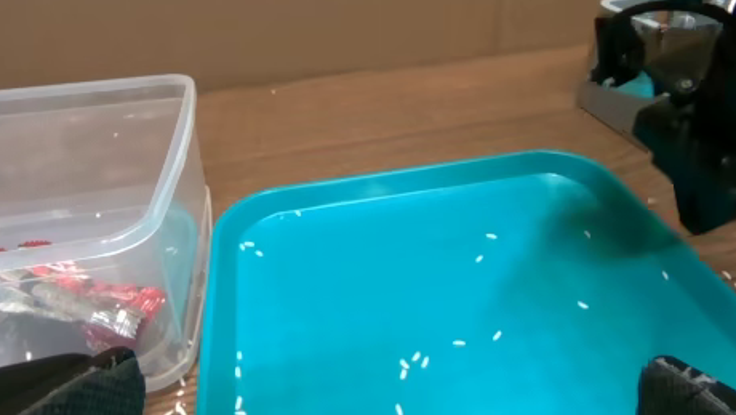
the teal serving tray @ (522, 271) camera distance: 33.3 cm.
the surface at (589, 125) camera distance: 48.6 cm.
the surface at (559, 340) camera distance: 28.8 cm.
